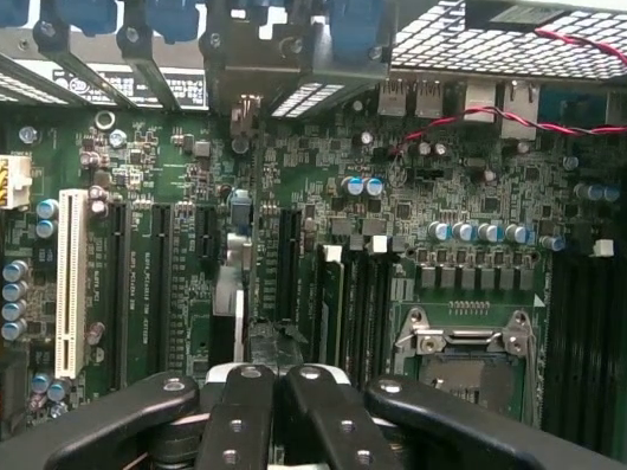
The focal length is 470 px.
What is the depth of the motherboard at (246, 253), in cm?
22.7
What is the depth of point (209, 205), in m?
0.226
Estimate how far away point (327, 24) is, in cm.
11.5
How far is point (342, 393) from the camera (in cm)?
10.0
